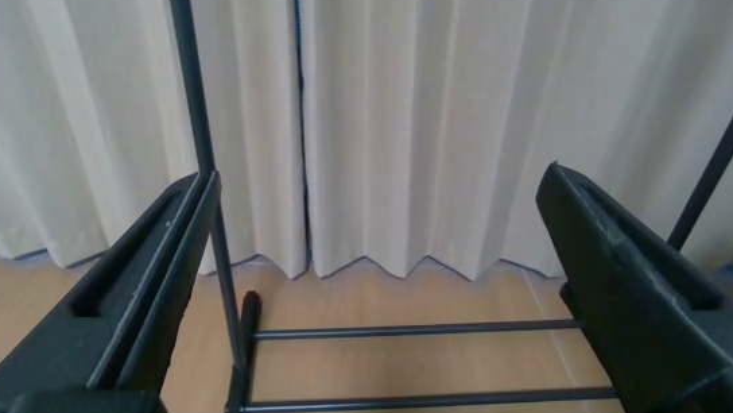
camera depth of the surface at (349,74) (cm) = 83
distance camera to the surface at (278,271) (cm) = 109
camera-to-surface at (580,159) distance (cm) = 92
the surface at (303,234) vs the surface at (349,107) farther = surface at (303,234)
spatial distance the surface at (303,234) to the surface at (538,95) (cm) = 58
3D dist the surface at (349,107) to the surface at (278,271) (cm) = 47
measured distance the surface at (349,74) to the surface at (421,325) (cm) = 56
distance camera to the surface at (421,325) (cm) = 98
